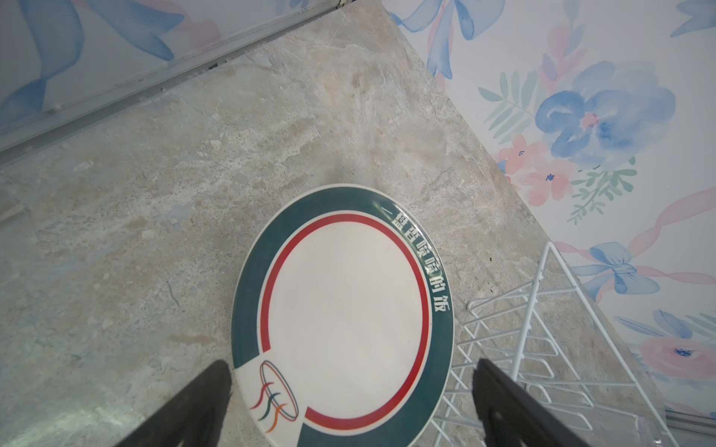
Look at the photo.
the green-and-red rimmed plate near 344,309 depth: 22.1 cm
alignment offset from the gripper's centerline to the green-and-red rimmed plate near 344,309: left by 0.5 cm, down by 7.1 cm
